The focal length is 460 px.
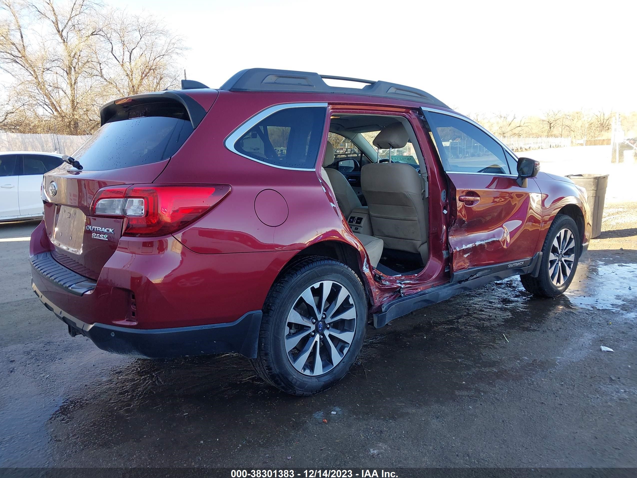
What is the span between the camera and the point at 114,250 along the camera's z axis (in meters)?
2.39

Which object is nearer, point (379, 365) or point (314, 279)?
point (314, 279)

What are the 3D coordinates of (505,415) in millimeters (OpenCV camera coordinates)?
(1086, 1028, 2705)

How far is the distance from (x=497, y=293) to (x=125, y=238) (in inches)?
161

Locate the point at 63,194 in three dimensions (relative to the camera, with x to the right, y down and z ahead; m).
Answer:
(-1.54, -0.27, 2.81)

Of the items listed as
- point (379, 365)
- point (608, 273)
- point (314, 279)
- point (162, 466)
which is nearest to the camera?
point (162, 466)

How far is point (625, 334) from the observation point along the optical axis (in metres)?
3.85

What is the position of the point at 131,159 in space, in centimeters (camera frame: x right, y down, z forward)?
(-103, -44, 256)

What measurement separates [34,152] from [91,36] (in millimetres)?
20930

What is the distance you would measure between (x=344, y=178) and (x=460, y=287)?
5.29 ft

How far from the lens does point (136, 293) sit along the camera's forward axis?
227 centimetres

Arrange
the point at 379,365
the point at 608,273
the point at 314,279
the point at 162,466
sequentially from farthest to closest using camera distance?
the point at 608,273
the point at 379,365
the point at 314,279
the point at 162,466

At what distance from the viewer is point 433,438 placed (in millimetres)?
2505

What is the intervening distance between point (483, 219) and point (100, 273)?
9.58ft

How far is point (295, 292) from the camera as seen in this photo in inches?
107

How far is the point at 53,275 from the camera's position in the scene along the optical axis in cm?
276

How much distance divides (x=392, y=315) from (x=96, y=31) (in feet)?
99.6

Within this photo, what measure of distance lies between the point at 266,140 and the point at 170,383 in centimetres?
174

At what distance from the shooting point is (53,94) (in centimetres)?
2607

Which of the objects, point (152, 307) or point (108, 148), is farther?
point (108, 148)

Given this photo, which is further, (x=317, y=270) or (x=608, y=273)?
(x=608, y=273)

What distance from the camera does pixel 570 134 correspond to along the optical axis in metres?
40.2

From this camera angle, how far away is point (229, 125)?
2.61 metres
